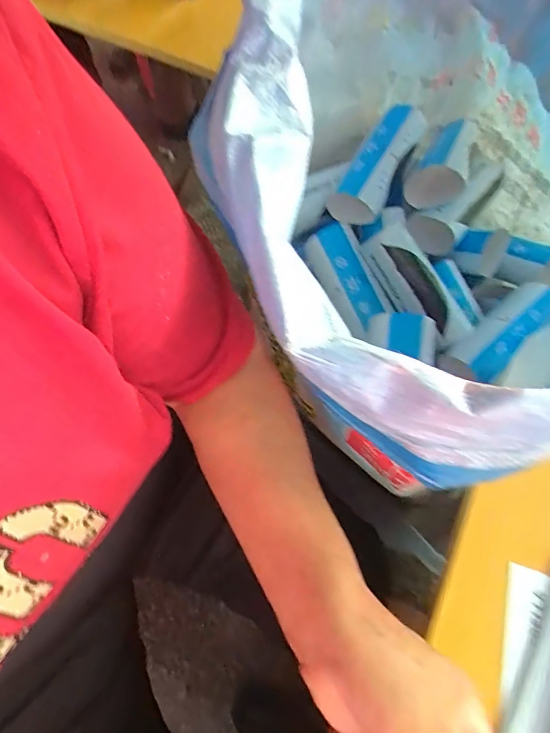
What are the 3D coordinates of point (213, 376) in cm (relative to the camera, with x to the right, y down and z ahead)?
(-3.7, 0.6, 24.6)

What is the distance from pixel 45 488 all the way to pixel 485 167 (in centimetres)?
51.0

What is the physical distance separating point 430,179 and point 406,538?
42.9 centimetres

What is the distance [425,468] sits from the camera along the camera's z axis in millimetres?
195

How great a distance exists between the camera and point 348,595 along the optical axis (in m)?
0.201

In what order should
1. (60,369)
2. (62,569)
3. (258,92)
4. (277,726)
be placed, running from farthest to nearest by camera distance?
(277,726)
(258,92)
(62,569)
(60,369)

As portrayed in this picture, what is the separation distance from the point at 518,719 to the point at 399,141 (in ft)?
1.429

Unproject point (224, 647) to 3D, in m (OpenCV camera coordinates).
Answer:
(-0.086, 0.479, 0.700)

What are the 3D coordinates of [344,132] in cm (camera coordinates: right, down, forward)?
(7.7, -25.7, 45.6)

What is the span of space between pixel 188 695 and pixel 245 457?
0.668m

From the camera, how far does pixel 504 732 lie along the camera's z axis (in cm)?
22.0

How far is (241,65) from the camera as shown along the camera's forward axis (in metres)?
0.245

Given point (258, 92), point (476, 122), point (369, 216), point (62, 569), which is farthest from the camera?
point (476, 122)

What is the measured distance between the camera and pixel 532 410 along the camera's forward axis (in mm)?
138

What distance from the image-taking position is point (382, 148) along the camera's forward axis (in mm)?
379

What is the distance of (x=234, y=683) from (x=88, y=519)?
675 millimetres

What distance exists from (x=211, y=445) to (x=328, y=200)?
269 millimetres

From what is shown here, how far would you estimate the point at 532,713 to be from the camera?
0.222m

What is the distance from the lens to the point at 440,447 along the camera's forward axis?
0.172 meters

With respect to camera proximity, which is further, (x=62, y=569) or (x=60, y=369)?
(x=62, y=569)

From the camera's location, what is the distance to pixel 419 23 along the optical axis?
1.205 feet

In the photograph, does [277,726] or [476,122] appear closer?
[476,122]
